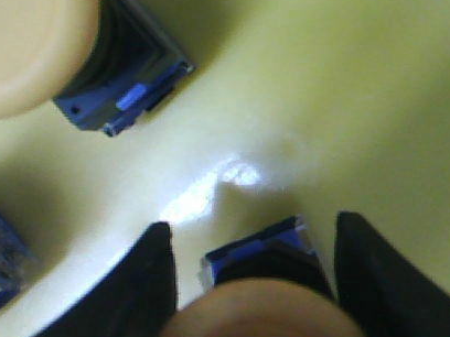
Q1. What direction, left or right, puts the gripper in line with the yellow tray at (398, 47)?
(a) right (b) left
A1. (a) right

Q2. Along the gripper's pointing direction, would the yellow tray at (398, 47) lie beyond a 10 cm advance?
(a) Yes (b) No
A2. (b) No

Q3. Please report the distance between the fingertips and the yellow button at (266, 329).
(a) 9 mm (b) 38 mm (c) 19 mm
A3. (b) 38 mm

